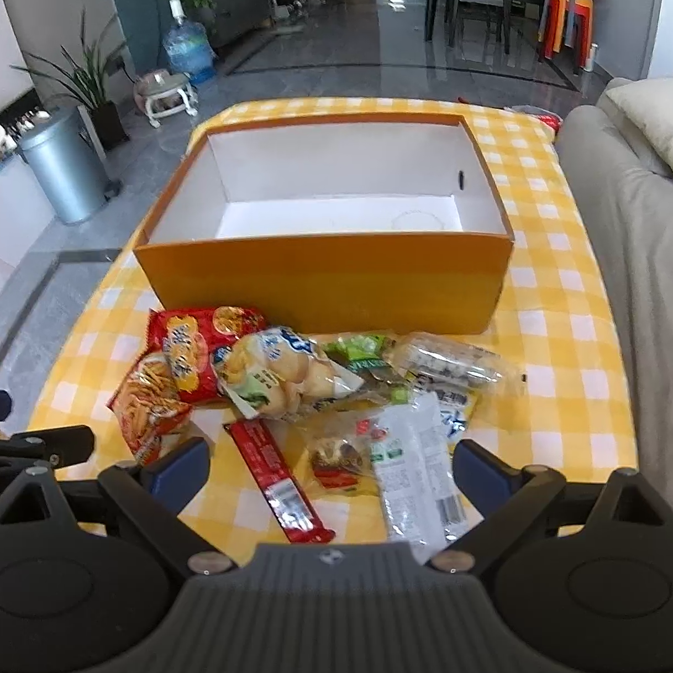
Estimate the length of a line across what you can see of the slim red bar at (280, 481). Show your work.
Physical size ≈ 2.6 cm
Edges: (262, 493), (292, 474)
Size in the image = √((292 − 262)² + (493 − 474)²) = 36 px
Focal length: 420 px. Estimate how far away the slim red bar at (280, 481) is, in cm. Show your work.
Depth = focal length × physical size ÷ size in the image = 420 × 2.6 ÷ 36 = 30.3 cm
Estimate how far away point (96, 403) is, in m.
0.356
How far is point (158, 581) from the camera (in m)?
0.050
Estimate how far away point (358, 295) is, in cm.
33.2
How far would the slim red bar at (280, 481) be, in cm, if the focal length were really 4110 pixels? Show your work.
Depth = focal length × physical size ÷ size in the image = 4110 × 2.6 ÷ 36 = 296.8 cm
